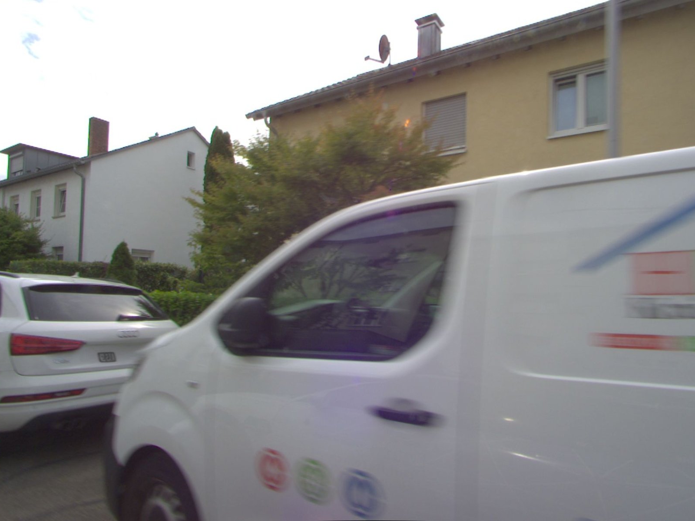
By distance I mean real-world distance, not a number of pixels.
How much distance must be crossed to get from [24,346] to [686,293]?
4337mm

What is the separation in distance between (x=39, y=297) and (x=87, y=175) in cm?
1675

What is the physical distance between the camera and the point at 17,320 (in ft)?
12.3

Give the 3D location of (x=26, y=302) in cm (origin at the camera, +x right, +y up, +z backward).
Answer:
(-278, -36, -387)

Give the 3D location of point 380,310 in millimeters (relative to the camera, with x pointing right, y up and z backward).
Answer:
(267, -375, -3311)

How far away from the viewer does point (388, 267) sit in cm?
155

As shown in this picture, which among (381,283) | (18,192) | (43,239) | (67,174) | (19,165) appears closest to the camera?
(381,283)

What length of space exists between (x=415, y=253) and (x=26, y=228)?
66.7 ft

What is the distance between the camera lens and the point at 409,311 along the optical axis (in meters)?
3.17

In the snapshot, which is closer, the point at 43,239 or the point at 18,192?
the point at 43,239

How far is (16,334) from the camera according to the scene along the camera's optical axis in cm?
372

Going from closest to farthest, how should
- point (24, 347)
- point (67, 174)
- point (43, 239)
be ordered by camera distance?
1. point (24, 347)
2. point (43, 239)
3. point (67, 174)

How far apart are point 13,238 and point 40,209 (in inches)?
245

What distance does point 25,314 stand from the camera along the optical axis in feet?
12.3

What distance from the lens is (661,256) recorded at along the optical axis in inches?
48.8

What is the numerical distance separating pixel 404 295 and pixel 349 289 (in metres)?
1.60

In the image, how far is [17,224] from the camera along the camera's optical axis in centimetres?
1686

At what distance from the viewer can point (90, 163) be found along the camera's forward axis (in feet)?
59.6

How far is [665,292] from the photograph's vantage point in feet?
4.00

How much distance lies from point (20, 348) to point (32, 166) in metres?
26.7

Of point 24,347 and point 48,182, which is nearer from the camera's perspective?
point 24,347

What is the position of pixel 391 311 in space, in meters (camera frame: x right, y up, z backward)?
(0.35, -0.38, -3.29)

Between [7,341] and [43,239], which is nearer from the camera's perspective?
[7,341]
